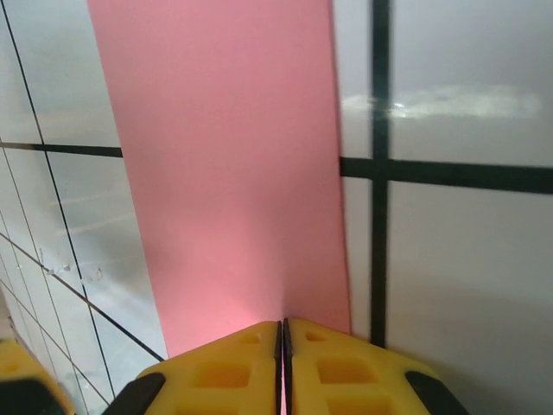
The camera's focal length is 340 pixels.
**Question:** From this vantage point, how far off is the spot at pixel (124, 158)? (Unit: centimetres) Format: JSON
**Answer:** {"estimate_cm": 13.0}

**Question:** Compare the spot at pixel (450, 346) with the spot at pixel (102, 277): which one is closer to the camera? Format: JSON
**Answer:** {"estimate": "spot at pixel (450, 346)"}

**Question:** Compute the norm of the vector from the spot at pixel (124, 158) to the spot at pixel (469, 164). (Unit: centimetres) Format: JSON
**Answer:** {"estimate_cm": 11.8}

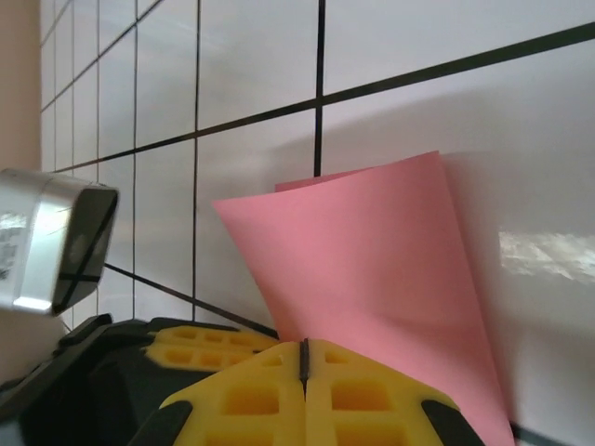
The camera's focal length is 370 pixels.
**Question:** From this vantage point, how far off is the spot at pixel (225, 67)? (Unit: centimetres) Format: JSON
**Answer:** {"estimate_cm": 19.4}

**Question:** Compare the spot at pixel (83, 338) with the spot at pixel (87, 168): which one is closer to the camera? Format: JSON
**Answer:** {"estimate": "spot at pixel (83, 338)"}

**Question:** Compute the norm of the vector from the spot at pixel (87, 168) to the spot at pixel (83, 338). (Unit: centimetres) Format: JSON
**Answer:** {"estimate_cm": 28.8}

